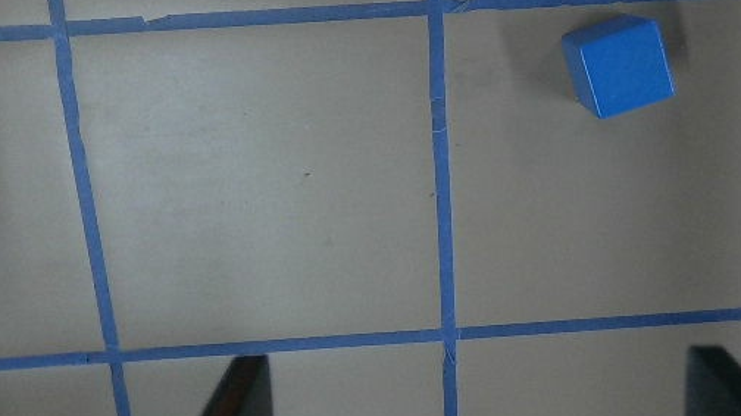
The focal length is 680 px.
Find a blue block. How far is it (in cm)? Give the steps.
Pixel: (618, 63)
Endpoints: (572, 79), (663, 51)
Apparent size = sqrt((663 - 572)^2 + (79 - 51)^2) = 95 px
Actual size: about 5.9 cm
Distance from the camera = focal length * actual size / apparent size = 680 * 5.9 / 95 = 42.2 cm
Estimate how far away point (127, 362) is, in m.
0.501
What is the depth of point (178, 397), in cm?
50.9
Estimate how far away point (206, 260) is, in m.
0.488
